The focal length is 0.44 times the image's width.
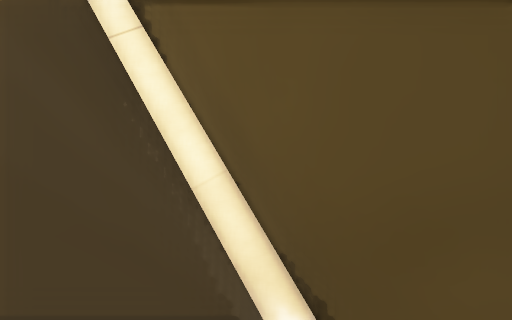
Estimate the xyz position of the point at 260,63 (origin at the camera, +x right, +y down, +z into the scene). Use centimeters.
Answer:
(0.2, -4.0, 9.6)

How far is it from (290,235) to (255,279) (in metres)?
0.157

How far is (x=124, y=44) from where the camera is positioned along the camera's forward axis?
39.5 centimetres

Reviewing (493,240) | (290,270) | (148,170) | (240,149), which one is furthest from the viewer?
(290,270)

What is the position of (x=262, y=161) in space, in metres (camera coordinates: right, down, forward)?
(0.005, 0.001, 0.165)

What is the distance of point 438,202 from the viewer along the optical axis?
2.10 inches

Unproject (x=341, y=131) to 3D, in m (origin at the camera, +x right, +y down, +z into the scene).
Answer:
(0.026, -0.009, 0.071)

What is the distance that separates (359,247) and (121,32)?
48.2 cm

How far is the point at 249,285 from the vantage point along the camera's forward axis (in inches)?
12.50

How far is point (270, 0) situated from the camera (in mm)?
70

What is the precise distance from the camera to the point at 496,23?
0.103 ft

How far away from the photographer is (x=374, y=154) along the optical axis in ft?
0.209

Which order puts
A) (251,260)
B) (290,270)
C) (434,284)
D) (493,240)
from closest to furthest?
1. (493,240)
2. (434,284)
3. (290,270)
4. (251,260)

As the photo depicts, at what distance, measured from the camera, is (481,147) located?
0.132 feet

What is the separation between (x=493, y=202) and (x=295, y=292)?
33.0cm

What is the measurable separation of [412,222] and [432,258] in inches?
0.45

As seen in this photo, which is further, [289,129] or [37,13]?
[289,129]

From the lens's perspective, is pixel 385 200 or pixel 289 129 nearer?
pixel 385 200

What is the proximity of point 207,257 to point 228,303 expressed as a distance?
0.025 metres

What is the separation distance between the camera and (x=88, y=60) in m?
0.102

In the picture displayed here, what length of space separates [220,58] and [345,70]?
9.6 cm

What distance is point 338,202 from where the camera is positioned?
0.314 ft

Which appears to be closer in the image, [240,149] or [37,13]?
[37,13]
